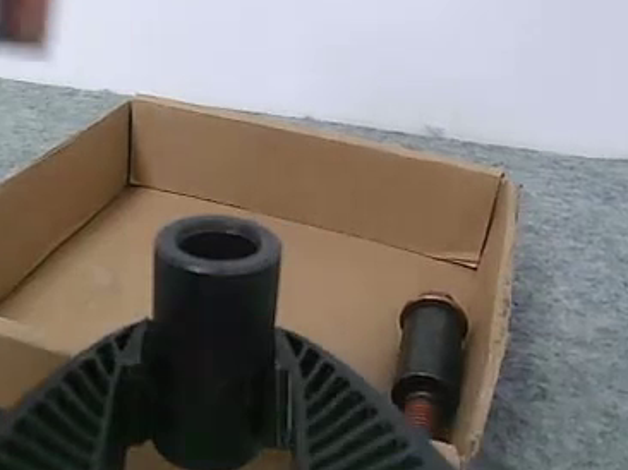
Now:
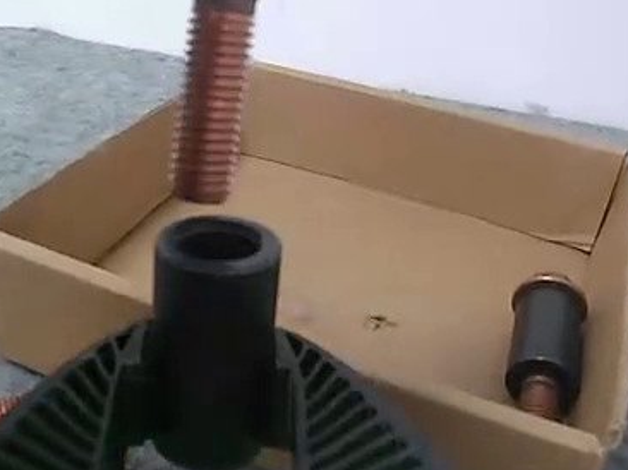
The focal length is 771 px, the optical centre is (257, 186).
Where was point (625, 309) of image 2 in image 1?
[492, 324]
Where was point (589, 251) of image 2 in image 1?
[475, 267]
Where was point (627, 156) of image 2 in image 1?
[503, 178]
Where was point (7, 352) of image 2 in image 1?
out of view
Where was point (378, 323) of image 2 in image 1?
hidden
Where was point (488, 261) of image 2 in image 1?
[381, 282]
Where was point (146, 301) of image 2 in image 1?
[36, 343]
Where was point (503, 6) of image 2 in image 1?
[397, 35]
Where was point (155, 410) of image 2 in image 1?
on the gripper
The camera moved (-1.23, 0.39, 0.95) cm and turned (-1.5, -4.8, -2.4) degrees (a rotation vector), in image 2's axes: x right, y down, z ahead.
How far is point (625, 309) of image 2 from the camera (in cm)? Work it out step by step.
Match in image 1: (492, 324)
Lens distortion: small
Corrected for the turn = (492, 324) rotated by (1.5, 4.8, 2.4) degrees = (558, 318)
Shift in x = 558 - 625 = -67 px
Pixels from centre = 558 - 257 = 301 px
Depth = (focal length × move right - pixels from centre × move ahead) / shift = (771 × (-1.23) - 301 × 0.95) / (-67) = (-948.33 - 285.95) / (-67) = -1234.28 / (-67) = 18.4 cm
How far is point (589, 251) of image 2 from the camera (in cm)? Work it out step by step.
Match in image 1: (475, 267)
Lens distortion: small
Corrected for the turn = (475, 267) rotated by (1.5, 4.8, 2.4) degrees = (543, 259)
Shift in x = 543 - 589 = -46 px
Pixels from centre = 543 - 257 = 286 px
Depth = (focal length × move right - pixels from centre × move ahead) / shift = (771 × (-1.23) - 286 × 0.95) / (-46) = (-948.33 - 271.7) / (-46) = -1220.03 / (-46) = 26.5 cm
